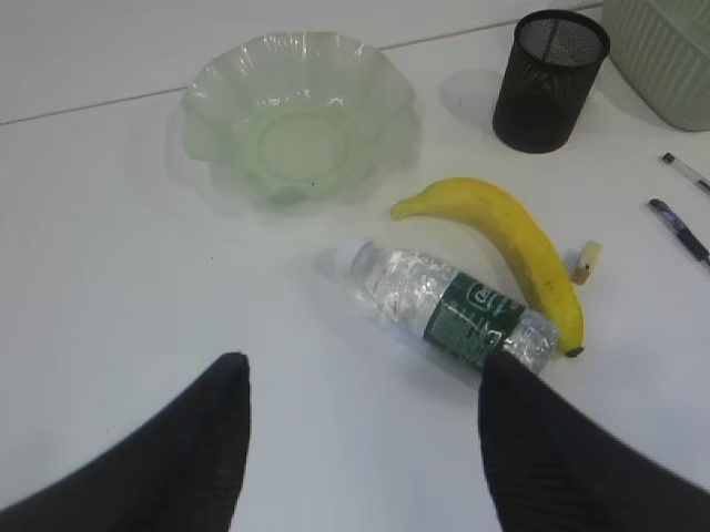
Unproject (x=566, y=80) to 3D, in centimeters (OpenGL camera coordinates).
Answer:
(18.0, 14.3, -47.0)

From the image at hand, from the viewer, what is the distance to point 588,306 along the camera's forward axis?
451 millimetres

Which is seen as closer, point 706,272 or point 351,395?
point 351,395

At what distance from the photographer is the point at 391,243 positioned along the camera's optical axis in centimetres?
48.8

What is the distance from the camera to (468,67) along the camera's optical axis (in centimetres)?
61.5

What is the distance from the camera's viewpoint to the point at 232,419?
104 millimetres

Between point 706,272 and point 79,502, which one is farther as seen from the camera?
point 706,272

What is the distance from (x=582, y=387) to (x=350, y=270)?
0.197 meters

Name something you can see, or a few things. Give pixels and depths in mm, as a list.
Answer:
- bottle [449,307]: 392 mm

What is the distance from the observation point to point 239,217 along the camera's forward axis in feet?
1.655

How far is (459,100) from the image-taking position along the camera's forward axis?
0.587m

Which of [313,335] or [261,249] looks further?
[261,249]

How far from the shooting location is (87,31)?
0.652m

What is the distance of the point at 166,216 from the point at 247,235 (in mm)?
80

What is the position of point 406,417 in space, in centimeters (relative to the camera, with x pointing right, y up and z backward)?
(3.8, -12.5, -40.3)

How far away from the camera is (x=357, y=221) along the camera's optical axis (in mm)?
502

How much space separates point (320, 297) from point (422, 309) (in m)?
0.097

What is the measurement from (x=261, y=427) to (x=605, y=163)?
40.1 centimetres
